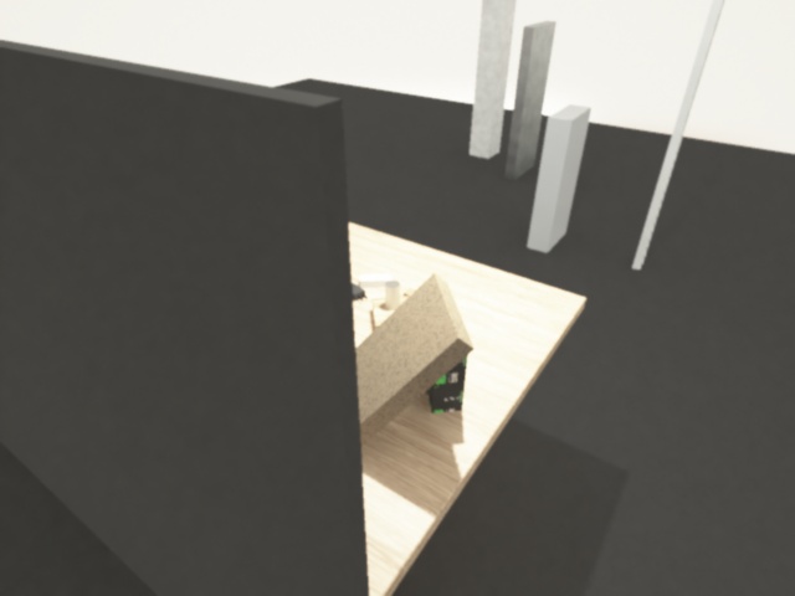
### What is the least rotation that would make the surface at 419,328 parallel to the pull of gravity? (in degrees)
43°.

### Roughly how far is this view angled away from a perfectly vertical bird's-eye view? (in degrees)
56°.

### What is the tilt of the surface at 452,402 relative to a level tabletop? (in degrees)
90°.

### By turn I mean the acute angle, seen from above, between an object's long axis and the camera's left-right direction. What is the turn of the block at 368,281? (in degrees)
2°.

